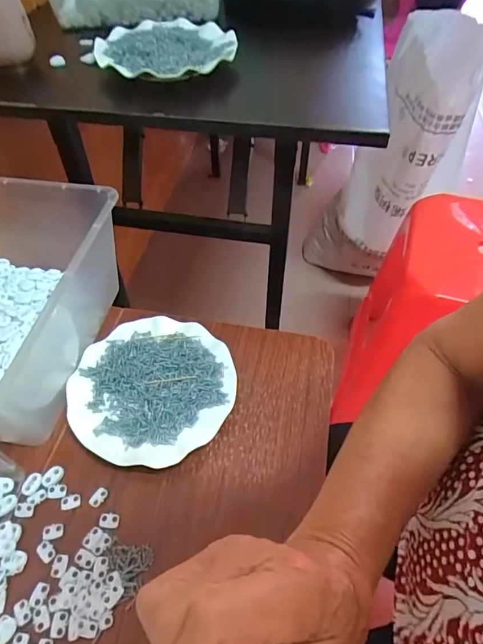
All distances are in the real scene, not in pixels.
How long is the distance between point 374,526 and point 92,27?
2.704 feet

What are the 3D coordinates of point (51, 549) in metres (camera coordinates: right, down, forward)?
(-0.176, 0.211, 0.401)

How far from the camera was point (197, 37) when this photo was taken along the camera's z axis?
0.611 m

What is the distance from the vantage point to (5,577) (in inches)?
15.16

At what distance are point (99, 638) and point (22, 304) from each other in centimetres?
40.7

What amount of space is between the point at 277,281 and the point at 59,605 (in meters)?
0.632

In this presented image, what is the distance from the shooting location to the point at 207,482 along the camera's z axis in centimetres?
44.1

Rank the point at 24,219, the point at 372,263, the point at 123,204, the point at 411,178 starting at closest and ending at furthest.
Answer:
the point at 24,219 < the point at 123,204 < the point at 411,178 < the point at 372,263

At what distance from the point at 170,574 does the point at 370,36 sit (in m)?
0.821

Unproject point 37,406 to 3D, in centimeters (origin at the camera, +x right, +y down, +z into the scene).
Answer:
(-22.0, 9.1, 46.4)

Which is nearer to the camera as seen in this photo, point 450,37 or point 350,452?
point 350,452

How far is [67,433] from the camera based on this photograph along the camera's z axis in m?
0.465

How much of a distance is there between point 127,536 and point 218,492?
94 mm

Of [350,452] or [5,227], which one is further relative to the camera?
[5,227]

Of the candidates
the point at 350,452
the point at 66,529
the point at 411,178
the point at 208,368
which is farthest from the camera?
the point at 411,178

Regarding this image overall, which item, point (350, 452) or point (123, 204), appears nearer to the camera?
point (350, 452)

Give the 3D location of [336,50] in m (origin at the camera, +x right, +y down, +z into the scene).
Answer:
(0.153, -0.436, 0.695)

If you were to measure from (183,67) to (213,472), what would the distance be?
49.0cm

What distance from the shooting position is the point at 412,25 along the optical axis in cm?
97.1

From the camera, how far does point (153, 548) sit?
401mm

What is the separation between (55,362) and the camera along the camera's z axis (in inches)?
19.89

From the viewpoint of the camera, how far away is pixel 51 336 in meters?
0.522

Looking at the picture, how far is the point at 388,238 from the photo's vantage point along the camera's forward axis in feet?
3.659
